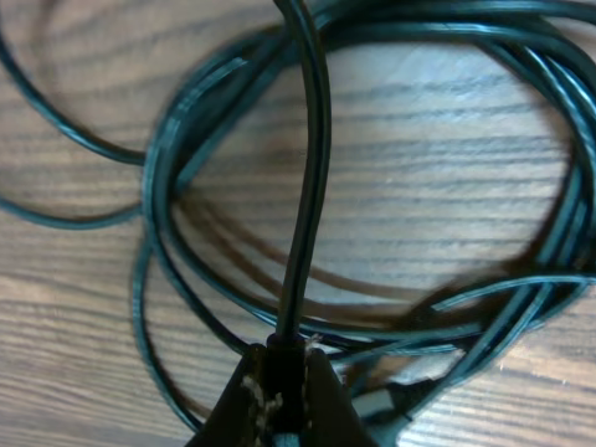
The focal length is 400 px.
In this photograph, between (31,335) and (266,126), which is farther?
(31,335)

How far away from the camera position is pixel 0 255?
0.542ft

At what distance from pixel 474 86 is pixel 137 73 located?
113mm

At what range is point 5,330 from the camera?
176 mm

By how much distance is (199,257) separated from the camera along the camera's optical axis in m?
0.155

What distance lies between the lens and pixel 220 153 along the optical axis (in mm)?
144

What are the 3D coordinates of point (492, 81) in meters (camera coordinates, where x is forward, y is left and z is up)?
(0.128, -0.062, 0.045)

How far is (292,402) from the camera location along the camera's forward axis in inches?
3.41

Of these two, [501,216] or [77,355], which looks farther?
[77,355]

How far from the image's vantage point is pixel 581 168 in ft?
0.431

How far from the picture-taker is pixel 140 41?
136mm

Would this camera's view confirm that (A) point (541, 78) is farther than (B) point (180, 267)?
No

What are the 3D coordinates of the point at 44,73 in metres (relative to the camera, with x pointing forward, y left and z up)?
(0.143, 0.091, 0.054)

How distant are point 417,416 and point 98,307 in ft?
0.458

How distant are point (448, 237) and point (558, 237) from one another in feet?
0.118

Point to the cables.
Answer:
[304,186]

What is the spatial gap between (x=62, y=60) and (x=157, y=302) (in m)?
0.096

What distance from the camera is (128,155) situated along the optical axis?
5.78 inches
